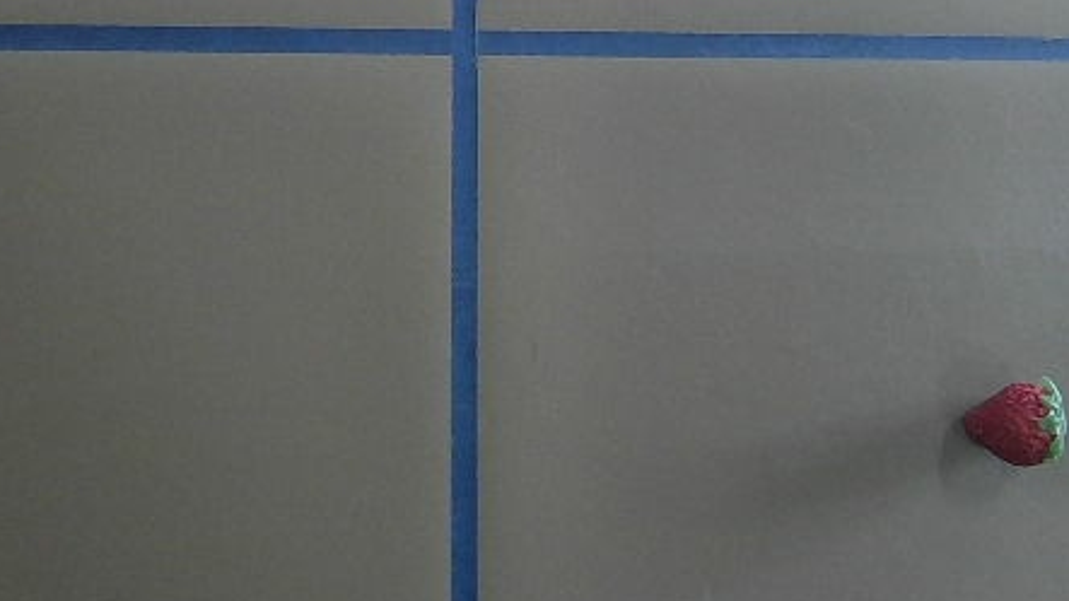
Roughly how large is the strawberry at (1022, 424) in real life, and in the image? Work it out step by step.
Actual span ≈ 3.7 cm
Endpoints: (968, 436), (1065, 415)
Span in pixels = √((1065 − 968)² + (436 − 415)²) = 99 px
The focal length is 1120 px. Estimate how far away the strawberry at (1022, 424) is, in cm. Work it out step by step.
Depth = focal length × actual span / span in pixels = 1120 × 3.7 / 99 = 41.9 cm
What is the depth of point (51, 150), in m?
0.420
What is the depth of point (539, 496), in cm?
42.8
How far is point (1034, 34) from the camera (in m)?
0.456
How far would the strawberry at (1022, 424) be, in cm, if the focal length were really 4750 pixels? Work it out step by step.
Depth = focal length × actual span / span in pixels = 4750 × 3.7 / 99 = 177.5 cm
